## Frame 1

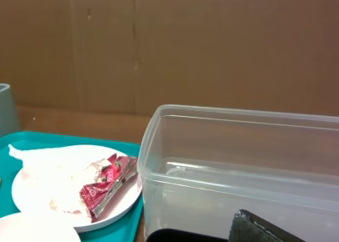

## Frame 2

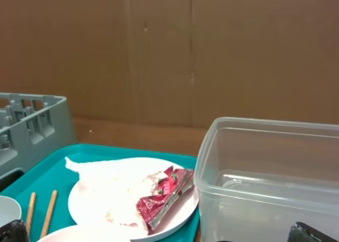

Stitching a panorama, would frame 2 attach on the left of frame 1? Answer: yes
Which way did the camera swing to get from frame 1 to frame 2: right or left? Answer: left
